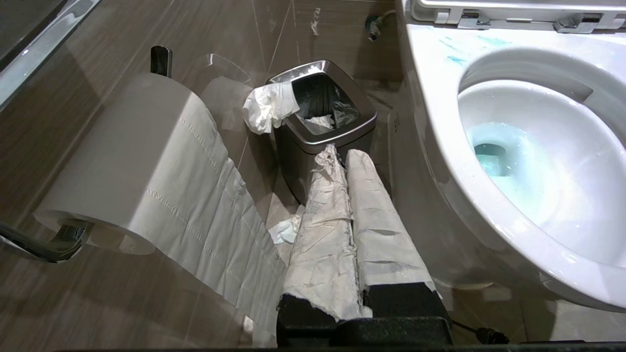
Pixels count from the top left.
Tell me which of the toilet-paper roll located at <131, 161> and point <219, 48> sits nearer to the lens. Answer in a sentence. Measured from the camera, the closer of the toilet-paper roll located at <131, 161> and point <219, 48> is the toilet-paper roll located at <131, 161>.
State how much farther from the camera point <275, 26> is than point <298, 118>. No need to be exact. Answer in a sentence. How much farther point <275, 26> is than point <298, 118> from the camera: 125 millimeters.
whats closer to the camera point <584, 101> or point <159, 192>
Answer in a sentence. Between point <584, 101> and point <159, 192>, the lens is nearest to point <159, 192>.
